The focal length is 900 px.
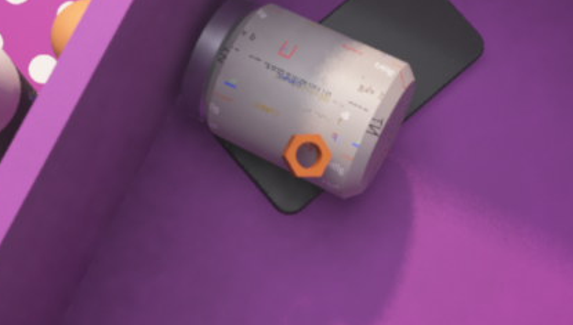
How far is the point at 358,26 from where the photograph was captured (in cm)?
51.7

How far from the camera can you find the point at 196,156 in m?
0.51

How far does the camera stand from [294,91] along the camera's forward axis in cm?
42.6

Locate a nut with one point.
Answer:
(321, 155)

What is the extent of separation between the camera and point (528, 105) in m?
0.53

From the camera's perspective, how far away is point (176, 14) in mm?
381

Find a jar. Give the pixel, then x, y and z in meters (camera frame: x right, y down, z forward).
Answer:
(296, 90), at (0.004, -0.034, 0.426)
